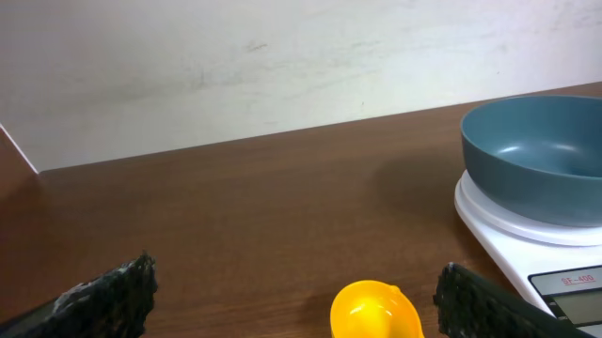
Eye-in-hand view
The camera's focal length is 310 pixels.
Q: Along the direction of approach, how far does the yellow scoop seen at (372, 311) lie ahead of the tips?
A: About 9.4 centimetres.
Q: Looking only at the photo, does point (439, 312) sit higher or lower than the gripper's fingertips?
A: Lower.
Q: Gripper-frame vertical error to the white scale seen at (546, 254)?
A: 10.6 centimetres down.
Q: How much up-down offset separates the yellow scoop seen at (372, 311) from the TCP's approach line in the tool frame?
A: 13.2 centimetres down.
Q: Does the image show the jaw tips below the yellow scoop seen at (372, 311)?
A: No.
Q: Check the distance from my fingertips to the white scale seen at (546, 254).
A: About 26.7 centimetres.
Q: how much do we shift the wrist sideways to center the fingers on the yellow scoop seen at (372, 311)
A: 5.6 centimetres to the right.
